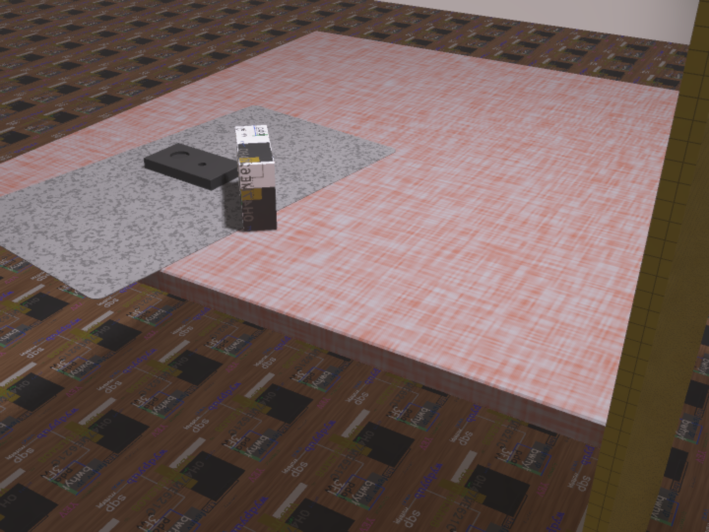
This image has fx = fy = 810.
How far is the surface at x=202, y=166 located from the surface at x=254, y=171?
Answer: about 0.182 m
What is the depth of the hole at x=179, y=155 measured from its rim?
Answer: about 0.004 m
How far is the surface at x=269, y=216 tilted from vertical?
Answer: about 0 degrees
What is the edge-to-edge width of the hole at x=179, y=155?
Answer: about 0.026 m
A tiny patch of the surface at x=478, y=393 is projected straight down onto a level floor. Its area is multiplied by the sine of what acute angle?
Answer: about 0 degrees
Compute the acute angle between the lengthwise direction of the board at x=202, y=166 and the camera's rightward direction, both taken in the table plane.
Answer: about 34 degrees
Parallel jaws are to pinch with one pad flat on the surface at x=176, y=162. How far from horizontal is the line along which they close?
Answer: about 85 degrees
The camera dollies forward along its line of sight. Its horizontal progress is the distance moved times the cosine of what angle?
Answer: about 31 degrees
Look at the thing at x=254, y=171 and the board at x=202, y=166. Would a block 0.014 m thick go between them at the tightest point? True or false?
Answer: true
